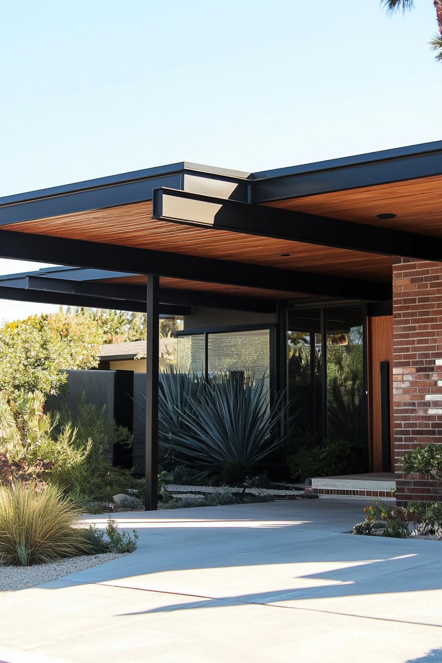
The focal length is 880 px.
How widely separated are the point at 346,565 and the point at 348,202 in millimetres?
3291

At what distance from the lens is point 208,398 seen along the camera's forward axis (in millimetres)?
14875

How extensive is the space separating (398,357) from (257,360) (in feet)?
20.5

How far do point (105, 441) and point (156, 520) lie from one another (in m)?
3.12

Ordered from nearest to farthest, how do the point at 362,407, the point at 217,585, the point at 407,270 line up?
the point at 217,585 → the point at 407,270 → the point at 362,407

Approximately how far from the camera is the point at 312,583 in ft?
20.0

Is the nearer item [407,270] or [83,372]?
[407,270]

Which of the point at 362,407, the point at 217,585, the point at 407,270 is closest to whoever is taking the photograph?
the point at 217,585

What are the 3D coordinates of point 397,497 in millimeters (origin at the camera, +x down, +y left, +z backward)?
(1862, -1972, -9875)

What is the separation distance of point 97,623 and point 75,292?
8743mm

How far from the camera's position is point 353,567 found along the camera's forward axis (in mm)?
6625

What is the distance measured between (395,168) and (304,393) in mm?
8467

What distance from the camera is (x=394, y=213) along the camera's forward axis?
8578 millimetres

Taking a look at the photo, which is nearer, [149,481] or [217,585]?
[217,585]

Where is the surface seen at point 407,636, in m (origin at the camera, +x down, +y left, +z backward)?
(1.62, -0.99, -4.70)

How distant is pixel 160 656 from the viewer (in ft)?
14.7

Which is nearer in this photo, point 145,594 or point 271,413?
point 145,594

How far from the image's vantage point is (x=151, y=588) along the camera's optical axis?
6121 millimetres

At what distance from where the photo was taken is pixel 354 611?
525 cm

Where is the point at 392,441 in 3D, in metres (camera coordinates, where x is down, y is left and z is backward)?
(1.77, -2.75, -14.19)

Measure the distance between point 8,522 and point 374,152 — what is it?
4.36 metres

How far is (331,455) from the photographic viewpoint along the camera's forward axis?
1387 centimetres

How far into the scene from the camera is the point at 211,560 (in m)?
7.11
